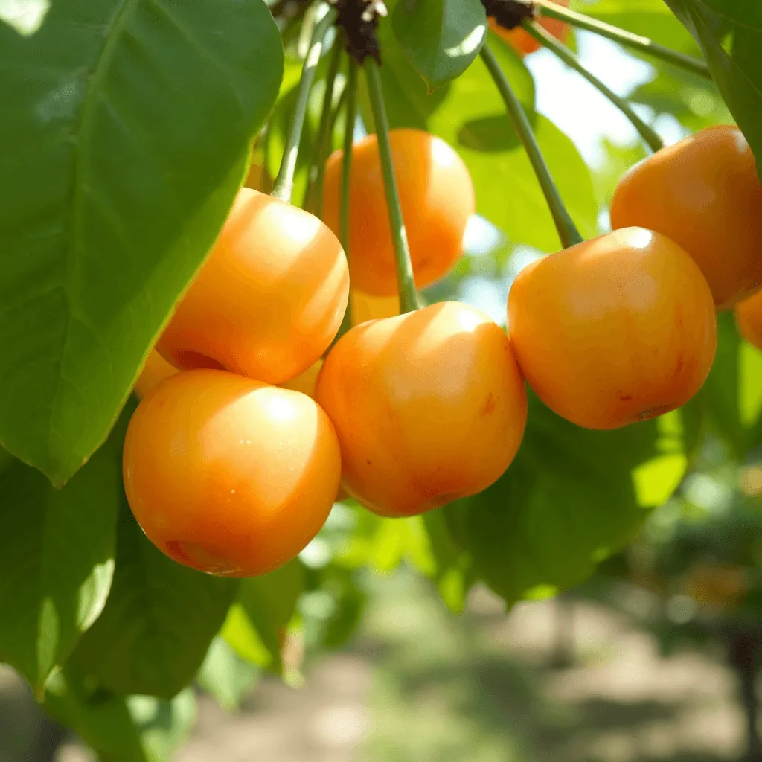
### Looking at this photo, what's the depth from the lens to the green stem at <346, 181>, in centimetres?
14.9 cm.

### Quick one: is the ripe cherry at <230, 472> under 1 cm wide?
No.

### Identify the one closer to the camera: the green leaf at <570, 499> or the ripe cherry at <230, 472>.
The ripe cherry.

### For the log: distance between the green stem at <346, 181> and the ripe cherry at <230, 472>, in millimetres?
44 mm.

